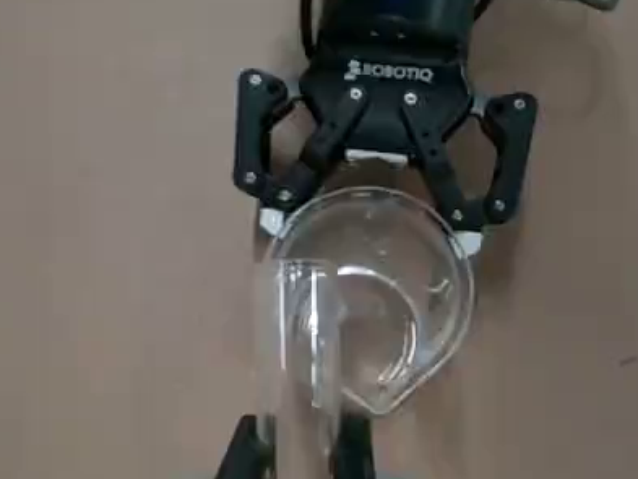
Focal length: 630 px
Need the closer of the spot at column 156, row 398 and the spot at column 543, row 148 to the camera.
the spot at column 156, row 398
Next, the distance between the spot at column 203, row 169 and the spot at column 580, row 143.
approx. 21.6 cm
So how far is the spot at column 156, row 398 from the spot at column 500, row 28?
approx. 29.4 cm
